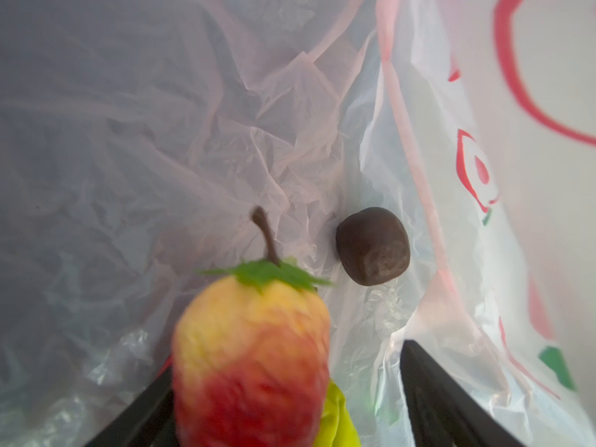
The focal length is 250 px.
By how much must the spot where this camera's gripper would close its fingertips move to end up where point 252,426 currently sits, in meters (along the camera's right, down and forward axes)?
(-0.013, 0.000, -0.029)

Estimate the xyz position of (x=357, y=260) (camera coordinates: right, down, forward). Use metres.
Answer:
(0.041, 0.024, 0.172)

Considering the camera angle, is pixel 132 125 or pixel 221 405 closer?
pixel 221 405

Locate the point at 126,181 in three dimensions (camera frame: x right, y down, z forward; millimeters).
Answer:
(-69, -16, 102)

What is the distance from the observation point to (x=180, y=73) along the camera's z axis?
114mm

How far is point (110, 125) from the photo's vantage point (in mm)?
97

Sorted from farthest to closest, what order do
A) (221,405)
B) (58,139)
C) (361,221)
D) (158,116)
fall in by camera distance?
1. (361,221)
2. (158,116)
3. (58,139)
4. (221,405)

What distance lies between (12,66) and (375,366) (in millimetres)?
251

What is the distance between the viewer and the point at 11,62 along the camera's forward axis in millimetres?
78

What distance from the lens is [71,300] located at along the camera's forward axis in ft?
0.305

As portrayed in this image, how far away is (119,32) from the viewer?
97 millimetres

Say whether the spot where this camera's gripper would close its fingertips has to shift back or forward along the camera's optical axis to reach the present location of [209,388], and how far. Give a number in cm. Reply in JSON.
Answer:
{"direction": "back", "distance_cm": 2.8}

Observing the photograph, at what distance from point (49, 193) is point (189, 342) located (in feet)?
0.227

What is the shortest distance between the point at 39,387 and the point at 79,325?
0.065 ft

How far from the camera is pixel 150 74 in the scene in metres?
0.105

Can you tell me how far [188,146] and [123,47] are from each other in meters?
0.040

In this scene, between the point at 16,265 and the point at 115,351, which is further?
the point at 115,351

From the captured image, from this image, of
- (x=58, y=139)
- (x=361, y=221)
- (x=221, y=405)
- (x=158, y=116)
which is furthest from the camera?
(x=361, y=221)

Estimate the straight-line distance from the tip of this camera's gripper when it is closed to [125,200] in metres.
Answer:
0.092

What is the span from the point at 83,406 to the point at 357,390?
0.172 m

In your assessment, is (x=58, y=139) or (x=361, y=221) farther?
(x=361, y=221)

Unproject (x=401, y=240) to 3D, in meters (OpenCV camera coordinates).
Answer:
(0.073, 0.011, 0.175)

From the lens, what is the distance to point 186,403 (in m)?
0.067

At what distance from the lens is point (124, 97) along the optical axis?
10.0 cm

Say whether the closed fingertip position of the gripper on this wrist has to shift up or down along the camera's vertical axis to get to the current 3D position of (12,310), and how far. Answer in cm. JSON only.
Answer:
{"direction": "up", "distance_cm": 2.3}

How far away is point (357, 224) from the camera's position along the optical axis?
0.174 meters
